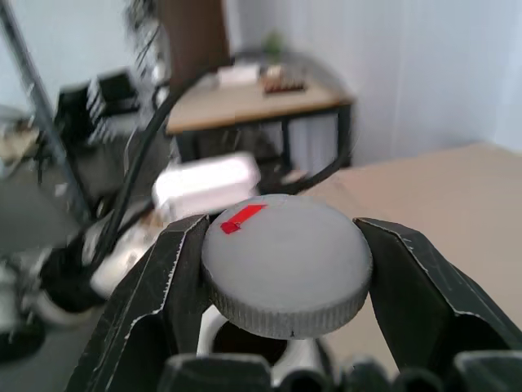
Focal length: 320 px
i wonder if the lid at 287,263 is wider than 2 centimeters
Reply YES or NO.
YES

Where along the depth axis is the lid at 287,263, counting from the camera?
roughly 3.4 inches

